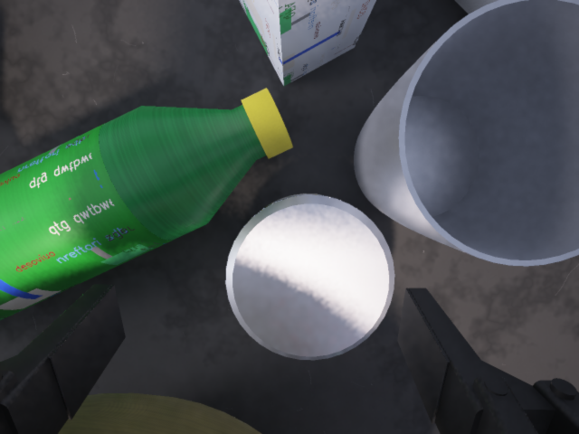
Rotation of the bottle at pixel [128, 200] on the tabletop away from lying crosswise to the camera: 25°
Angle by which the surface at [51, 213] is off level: 3°
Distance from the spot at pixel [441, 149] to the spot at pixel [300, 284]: 10.9cm
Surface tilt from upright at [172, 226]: 33°
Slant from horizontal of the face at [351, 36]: 90°
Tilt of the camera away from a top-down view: 5°
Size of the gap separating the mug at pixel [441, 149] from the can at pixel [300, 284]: 0.7cm
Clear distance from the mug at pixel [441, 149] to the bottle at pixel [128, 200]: 3.3cm
